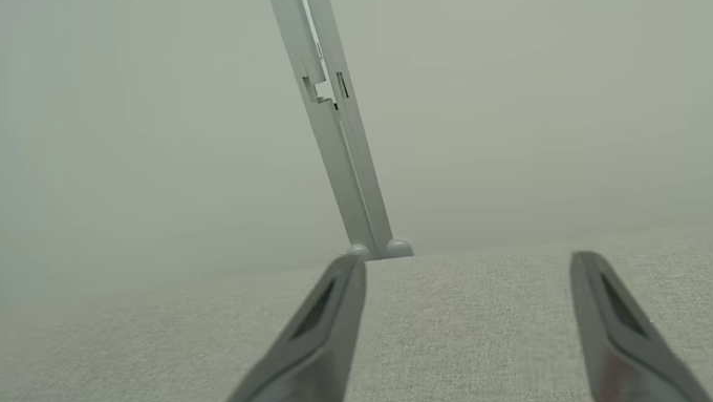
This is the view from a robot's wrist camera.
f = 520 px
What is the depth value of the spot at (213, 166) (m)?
0.856
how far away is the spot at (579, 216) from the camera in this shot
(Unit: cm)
70.9
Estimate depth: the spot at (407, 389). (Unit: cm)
30.9
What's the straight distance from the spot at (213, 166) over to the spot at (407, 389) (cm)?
62.3
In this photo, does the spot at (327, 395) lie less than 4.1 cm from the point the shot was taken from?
No
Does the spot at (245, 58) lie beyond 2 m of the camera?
No
